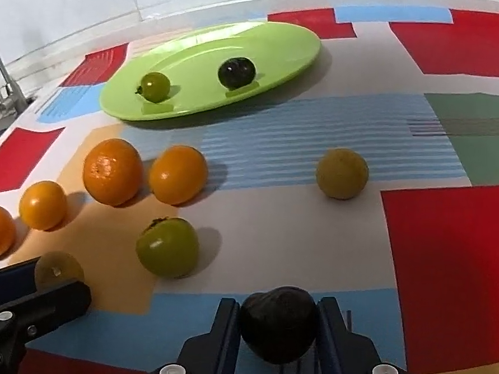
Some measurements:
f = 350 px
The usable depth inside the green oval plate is 1.6cm.
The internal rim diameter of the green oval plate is 19.7cm.
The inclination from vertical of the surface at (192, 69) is 88°.
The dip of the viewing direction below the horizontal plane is 41°.
